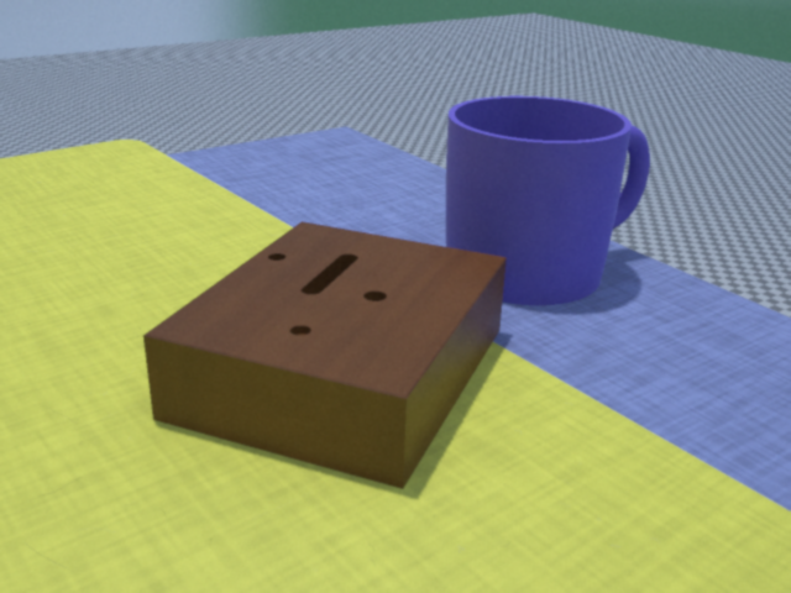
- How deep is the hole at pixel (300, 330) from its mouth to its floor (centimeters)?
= 0.3
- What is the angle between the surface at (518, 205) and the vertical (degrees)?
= 2
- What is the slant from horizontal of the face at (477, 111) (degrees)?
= 90
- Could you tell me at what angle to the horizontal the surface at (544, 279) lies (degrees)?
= 86
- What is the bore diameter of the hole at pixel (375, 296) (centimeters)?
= 0.8
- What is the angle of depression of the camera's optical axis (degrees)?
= 26
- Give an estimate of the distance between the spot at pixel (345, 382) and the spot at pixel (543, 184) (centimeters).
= 14.0
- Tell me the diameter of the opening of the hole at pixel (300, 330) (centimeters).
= 0.7
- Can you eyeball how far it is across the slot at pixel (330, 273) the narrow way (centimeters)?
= 0.8
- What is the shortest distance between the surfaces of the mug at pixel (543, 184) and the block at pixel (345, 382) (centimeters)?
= 2.4
